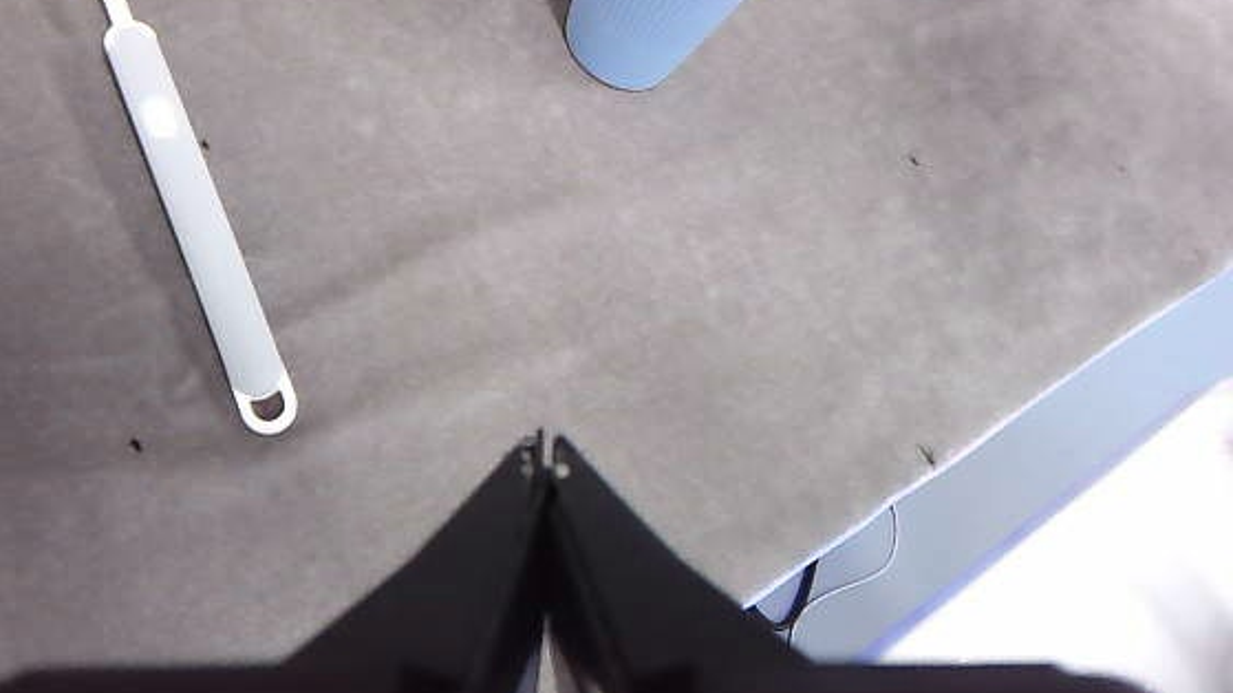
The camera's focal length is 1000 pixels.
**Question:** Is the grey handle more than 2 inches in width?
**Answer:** No

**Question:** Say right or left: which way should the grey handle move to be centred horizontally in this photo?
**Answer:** Right

